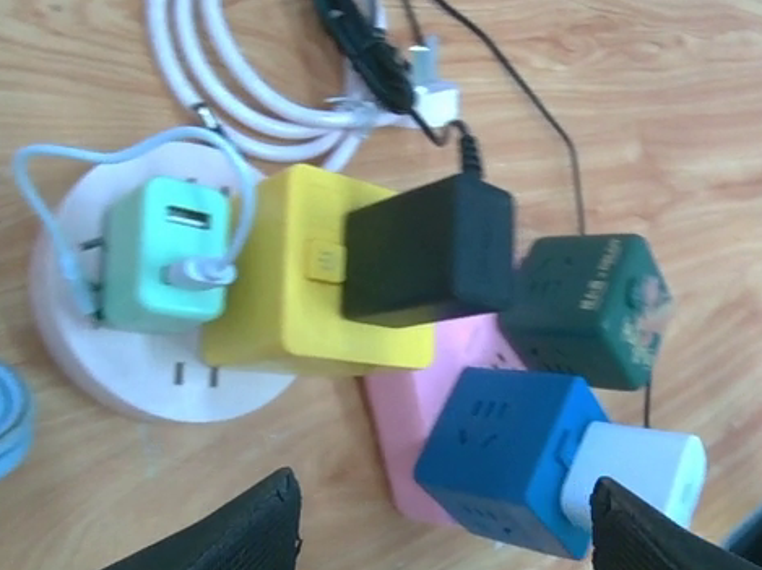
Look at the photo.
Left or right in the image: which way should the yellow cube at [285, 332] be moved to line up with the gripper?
right
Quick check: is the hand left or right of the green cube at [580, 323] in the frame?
left
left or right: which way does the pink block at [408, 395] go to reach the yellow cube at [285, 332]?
left
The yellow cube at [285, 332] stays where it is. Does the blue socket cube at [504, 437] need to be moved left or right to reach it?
left
